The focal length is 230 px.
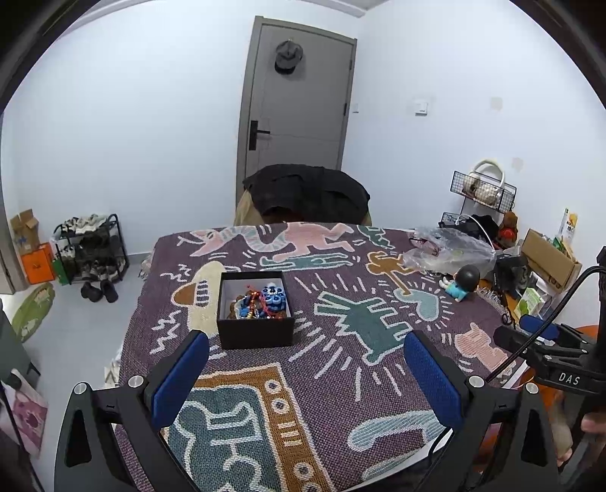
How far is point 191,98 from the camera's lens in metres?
1.19

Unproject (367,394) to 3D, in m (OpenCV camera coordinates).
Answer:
(0.080, 0.170, 0.260)

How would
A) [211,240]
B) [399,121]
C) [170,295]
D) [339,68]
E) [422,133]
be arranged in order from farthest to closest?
[339,68] > [399,121] > [422,133] > [211,240] > [170,295]

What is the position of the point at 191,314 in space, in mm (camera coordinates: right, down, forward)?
(-189, 85, 348)

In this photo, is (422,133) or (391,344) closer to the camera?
(391,344)

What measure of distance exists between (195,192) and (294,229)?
1315 millimetres

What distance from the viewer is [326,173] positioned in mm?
871

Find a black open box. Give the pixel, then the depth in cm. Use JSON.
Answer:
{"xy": [256, 328], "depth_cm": 29.1}

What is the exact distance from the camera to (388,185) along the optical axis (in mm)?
1387

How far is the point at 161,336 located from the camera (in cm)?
29.5

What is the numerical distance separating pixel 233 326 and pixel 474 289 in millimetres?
491

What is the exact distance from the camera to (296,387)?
26.3 centimetres

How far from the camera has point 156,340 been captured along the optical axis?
0.933 feet

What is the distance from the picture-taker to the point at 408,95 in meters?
1.03

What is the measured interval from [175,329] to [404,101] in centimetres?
155.5

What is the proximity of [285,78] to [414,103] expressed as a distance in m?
0.95

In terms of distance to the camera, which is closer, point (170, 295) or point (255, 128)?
point (170, 295)

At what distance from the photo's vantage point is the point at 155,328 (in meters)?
0.30
